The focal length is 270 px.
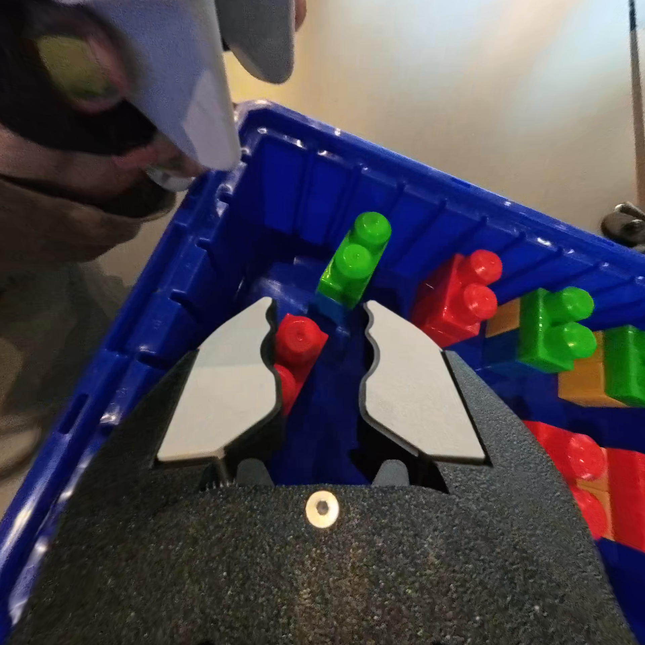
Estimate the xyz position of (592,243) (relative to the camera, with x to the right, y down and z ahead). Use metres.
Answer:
(0.193, -0.057, 0.194)

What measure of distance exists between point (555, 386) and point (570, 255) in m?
0.143

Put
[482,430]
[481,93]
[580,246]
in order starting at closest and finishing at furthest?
[482,430], [580,246], [481,93]

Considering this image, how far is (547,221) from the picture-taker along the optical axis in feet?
0.620

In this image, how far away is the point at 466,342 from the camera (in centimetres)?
26.5

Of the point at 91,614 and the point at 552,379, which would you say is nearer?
the point at 91,614

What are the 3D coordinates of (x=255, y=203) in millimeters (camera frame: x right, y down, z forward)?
(-50, -89, 203)

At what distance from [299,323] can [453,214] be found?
0.448 feet

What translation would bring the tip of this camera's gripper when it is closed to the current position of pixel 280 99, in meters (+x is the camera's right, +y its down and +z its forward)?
(-0.047, -0.239, 0.160)

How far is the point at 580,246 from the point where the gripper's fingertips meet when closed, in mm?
201

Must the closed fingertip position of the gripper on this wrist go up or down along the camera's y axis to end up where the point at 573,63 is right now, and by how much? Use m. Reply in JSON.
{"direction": "up", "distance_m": 0.429}

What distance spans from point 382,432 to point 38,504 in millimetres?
125

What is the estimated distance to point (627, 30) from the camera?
0.541 m

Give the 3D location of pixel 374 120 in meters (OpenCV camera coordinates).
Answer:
(0.062, -0.243, 0.325)

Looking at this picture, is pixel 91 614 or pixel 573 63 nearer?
pixel 91 614

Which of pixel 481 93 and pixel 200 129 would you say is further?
pixel 481 93

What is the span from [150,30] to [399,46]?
0.483 metres

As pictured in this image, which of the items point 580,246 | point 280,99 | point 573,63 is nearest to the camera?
point 580,246

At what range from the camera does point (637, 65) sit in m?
0.507

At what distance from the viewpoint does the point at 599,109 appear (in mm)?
435

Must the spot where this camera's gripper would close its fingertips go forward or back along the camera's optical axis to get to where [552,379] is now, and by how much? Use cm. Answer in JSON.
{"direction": "forward", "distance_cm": 12.9}

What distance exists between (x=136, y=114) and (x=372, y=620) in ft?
0.396

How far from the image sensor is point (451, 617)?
0.122 ft

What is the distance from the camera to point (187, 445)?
0.063 meters

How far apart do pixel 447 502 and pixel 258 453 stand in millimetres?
44

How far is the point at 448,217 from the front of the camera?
195 mm

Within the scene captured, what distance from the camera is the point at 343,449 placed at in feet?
0.705
